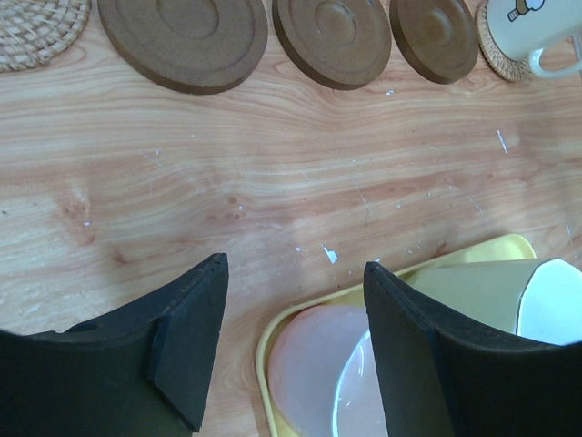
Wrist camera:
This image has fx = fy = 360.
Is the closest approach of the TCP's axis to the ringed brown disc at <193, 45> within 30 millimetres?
nope
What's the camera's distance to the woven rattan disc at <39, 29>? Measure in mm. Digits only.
198
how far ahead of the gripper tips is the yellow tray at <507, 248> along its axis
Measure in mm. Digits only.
129
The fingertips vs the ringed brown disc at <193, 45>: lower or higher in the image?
lower
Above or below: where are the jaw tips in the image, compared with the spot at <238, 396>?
above
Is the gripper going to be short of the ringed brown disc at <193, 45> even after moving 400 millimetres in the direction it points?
nope
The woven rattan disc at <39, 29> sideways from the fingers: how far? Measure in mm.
147 to the left
